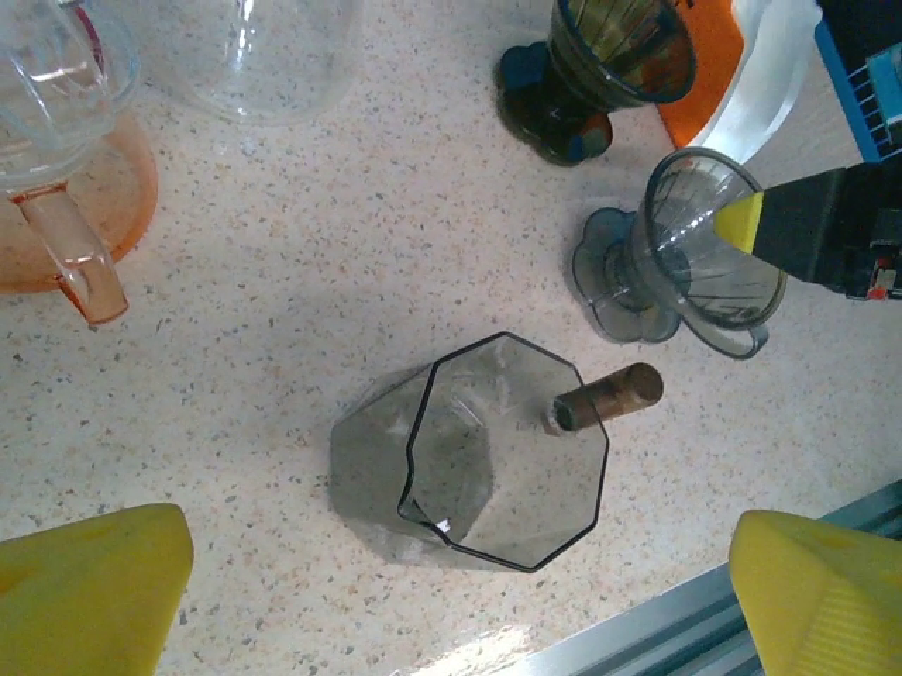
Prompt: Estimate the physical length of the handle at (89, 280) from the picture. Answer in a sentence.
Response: Based on the photo, the length of the handle at (89, 280) is estimated at 0.045 m.

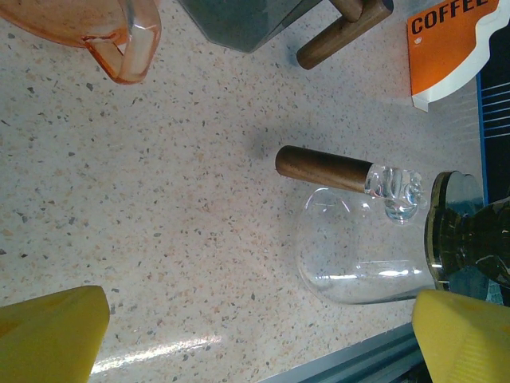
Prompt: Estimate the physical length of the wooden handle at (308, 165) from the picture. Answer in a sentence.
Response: Based on the photo, the length of the wooden handle at (308, 165) is estimated at 0.061 m.

